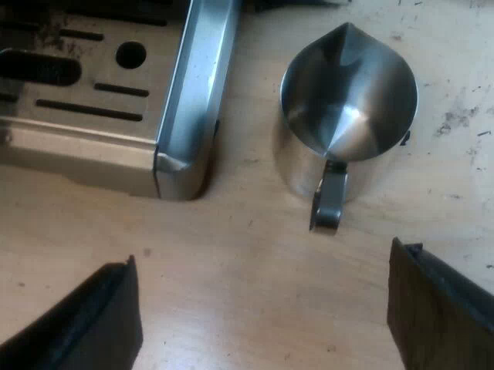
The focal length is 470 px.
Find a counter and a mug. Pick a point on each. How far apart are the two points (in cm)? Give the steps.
Counter: at (231, 270), depth ~ 31.7 cm
Mug: at (347, 99), depth ~ 29.0 cm
Offset in the image plane ~ 13.2 cm
Depth offset = 31.7 - 29.0 = 2.7 cm
Distance = sqrt(offset in the image plane**2 + depth offset**2) = sqrt(13.2**2 + 2.7**2) = 13.5 cm
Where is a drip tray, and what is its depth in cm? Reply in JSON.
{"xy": [85, 99], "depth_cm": 28.9}
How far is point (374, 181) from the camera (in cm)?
32.9
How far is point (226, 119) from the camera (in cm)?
34.7
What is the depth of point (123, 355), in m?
0.10
